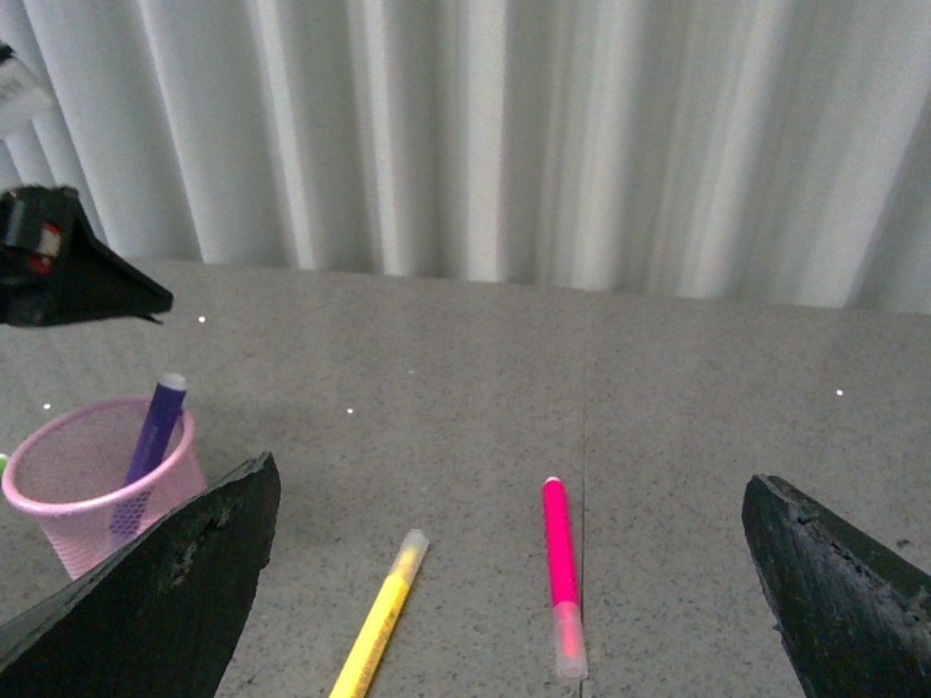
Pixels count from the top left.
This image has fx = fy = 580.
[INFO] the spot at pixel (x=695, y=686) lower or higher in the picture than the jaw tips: lower
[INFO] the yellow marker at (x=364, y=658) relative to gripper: left: 59 mm, down: 207 mm, forward: 99 mm
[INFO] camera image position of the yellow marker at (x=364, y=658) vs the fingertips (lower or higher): lower
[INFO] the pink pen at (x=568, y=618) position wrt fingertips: right: 47 mm, down: 210 mm, forward: 124 mm
